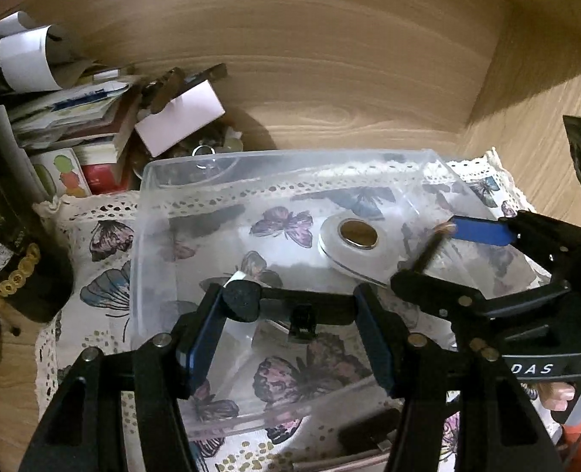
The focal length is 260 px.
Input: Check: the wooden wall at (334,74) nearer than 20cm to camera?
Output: no
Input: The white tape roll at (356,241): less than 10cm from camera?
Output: no
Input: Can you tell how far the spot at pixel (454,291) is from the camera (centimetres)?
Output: Close to 10.7cm.
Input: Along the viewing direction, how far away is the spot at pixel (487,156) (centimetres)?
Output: I'd say 33.3cm.
